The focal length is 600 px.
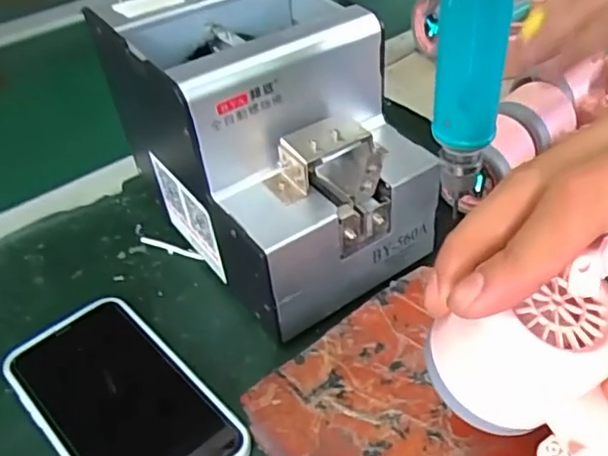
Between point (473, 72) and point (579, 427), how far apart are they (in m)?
0.169

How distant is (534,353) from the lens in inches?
7.45

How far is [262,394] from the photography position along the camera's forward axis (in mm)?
287

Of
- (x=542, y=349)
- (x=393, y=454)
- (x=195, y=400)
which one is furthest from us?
(x=195, y=400)

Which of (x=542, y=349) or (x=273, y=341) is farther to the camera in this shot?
(x=273, y=341)

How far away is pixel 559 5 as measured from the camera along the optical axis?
0.359 m

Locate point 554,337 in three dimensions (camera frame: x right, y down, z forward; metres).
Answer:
(0.083, 0.036, 0.190)

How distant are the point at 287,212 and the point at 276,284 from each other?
0.126 feet

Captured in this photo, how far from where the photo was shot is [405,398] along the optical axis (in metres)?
0.275

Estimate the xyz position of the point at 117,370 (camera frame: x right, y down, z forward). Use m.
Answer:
(-0.102, 0.079, 0.340)

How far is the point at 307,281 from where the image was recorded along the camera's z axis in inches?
13.00

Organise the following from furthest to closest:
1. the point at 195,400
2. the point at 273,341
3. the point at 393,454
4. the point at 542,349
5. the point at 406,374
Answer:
the point at 273,341 > the point at 195,400 > the point at 406,374 > the point at 393,454 > the point at 542,349

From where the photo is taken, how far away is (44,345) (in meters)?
0.360

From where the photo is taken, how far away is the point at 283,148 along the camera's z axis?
0.327 meters

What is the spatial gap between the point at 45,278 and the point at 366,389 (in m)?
0.240

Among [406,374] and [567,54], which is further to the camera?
[567,54]

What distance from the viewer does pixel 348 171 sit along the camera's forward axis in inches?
12.79

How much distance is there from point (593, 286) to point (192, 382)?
8.94 inches

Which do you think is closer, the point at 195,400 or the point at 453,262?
the point at 453,262

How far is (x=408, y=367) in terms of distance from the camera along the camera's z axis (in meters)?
0.287

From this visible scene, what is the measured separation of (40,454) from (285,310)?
0.471 ft

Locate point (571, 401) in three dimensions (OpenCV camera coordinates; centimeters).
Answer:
(9.0, 5.8, 19.1)

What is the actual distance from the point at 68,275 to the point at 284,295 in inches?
6.62
